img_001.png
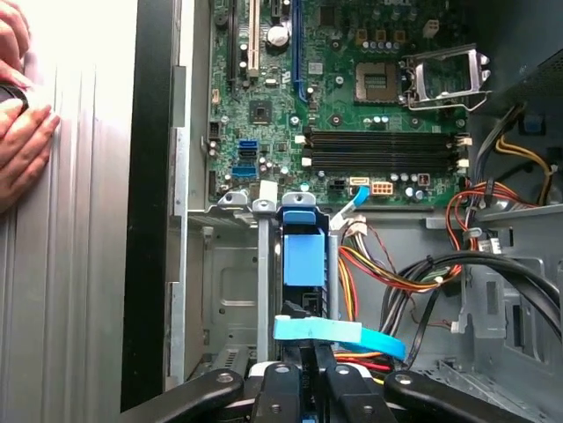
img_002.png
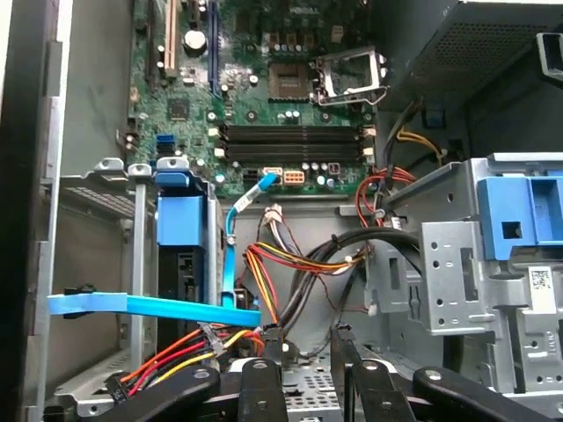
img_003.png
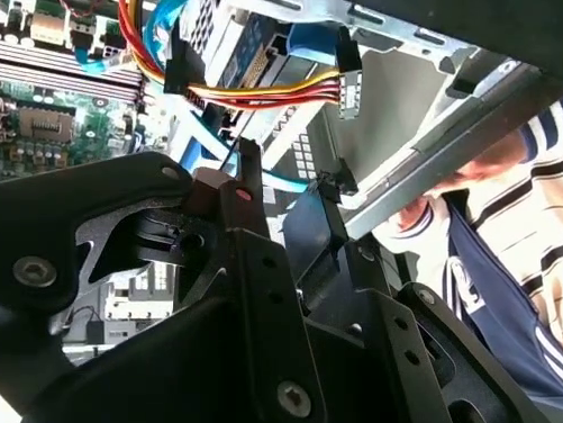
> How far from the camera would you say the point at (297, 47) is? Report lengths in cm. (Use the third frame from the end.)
33.0 centimetres
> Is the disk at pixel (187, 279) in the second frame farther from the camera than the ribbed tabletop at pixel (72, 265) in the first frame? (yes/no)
no
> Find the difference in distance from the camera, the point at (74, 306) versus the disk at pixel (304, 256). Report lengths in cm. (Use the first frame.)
15.3 centimetres
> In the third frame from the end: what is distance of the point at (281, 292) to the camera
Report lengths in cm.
18.4 centimetres
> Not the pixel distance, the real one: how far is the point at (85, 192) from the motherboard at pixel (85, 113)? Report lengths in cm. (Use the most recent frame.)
30.0 centimetres
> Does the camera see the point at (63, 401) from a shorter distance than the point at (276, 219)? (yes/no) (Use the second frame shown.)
yes
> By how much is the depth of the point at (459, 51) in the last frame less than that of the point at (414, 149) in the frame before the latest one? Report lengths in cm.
22.4 centimetres
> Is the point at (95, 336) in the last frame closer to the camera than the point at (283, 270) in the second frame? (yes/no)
no
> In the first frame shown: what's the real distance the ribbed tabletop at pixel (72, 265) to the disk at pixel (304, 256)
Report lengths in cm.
26.9 centimetres
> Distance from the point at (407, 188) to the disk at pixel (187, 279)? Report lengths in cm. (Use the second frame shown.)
18.2 centimetres
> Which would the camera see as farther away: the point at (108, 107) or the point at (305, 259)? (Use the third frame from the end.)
the point at (108, 107)
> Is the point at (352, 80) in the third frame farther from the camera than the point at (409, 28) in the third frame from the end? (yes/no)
no
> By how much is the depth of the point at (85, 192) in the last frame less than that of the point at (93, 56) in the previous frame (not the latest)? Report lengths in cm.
18.3 centimetres
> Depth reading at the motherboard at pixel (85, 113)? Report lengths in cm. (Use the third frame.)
35.0 centimetres
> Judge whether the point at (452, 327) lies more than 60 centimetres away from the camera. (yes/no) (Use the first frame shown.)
no
